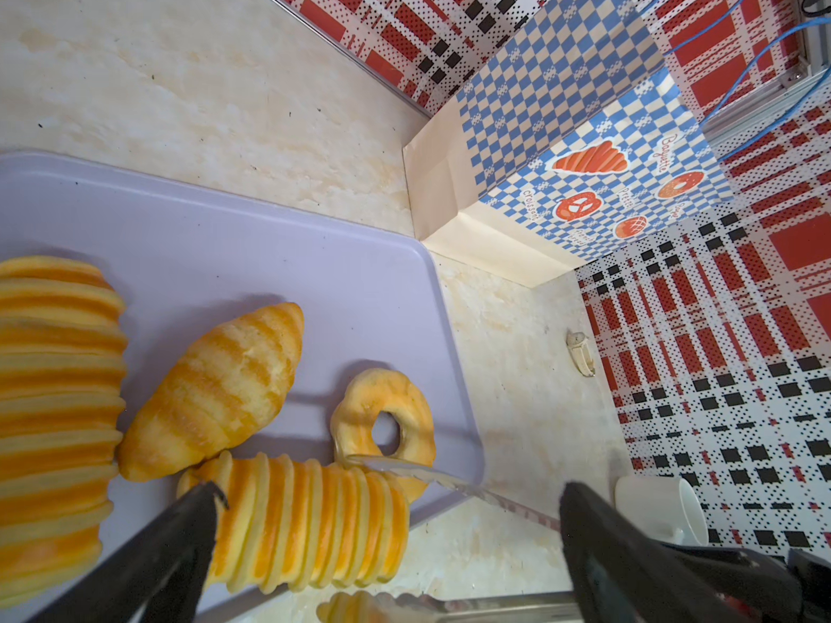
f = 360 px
Operator: How far off are the gripper fingertips from the checkered paper bag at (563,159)? In millimetres, please. A rough figure will do.
Robot: about 346 millimeters
Operator: What's the spacing between the jaw tips and the lilac tray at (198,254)? In millimetres, please. A rough figure will do.
Robot: about 243 millimeters
